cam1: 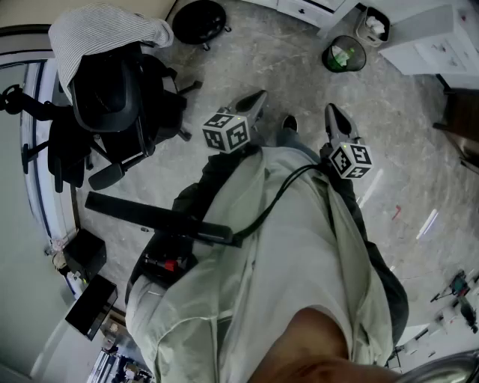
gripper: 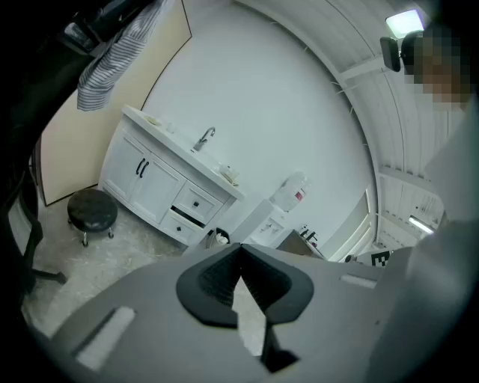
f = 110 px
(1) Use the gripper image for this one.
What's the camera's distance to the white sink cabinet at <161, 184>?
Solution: 65.0 centimeters.
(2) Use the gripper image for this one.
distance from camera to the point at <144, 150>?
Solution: 56.0 centimeters.
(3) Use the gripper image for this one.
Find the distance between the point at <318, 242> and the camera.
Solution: 180.1 centimeters.
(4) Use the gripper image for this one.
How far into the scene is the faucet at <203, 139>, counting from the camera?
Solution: 94.5 centimeters.
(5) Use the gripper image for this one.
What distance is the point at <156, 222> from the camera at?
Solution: 72.7 centimeters.
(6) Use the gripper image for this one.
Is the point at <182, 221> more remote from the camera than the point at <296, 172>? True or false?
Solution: False.
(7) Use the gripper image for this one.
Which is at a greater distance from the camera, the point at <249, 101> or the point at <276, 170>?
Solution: The point at <276, 170>.
